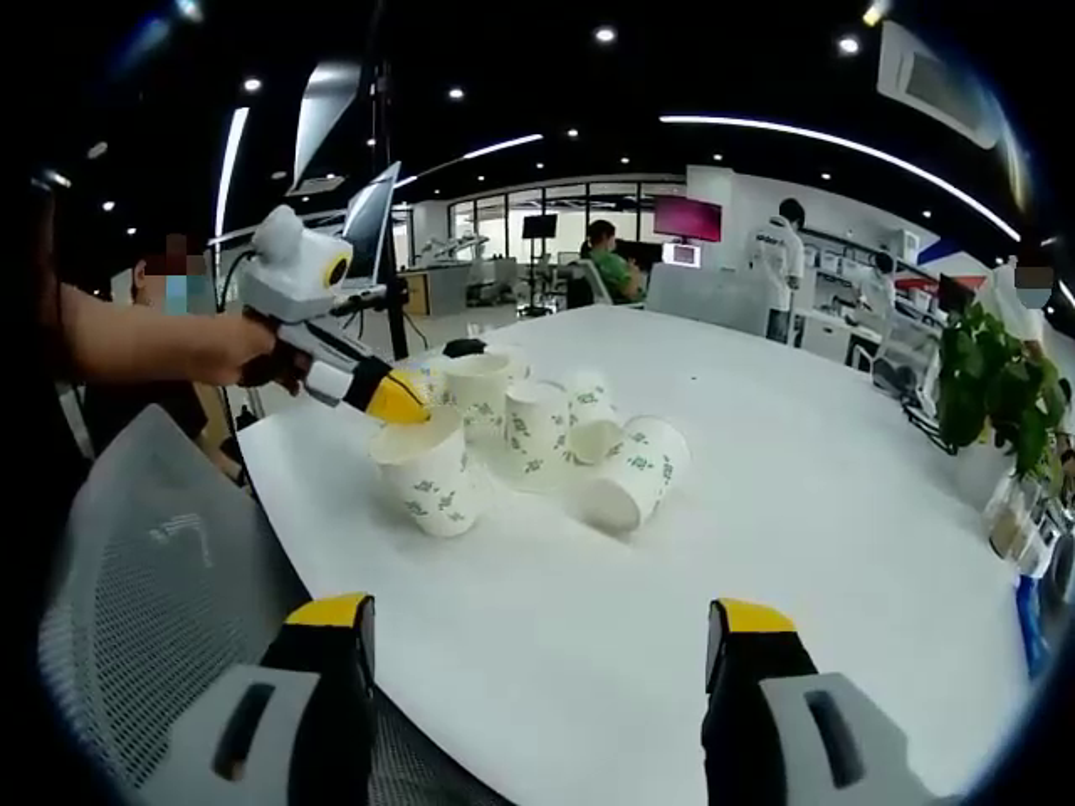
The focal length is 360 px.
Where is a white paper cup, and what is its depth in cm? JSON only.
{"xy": [479, 378], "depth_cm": 34.5}
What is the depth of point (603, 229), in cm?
205.7
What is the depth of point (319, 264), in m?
0.19
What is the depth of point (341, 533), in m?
0.27
